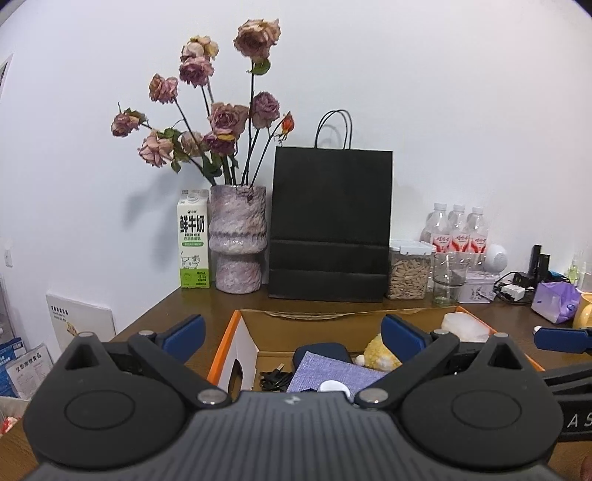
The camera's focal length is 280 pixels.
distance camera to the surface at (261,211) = 61.4 centimetres
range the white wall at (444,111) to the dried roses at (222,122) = 58.5 centimetres
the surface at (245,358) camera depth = 30.6 centimetres
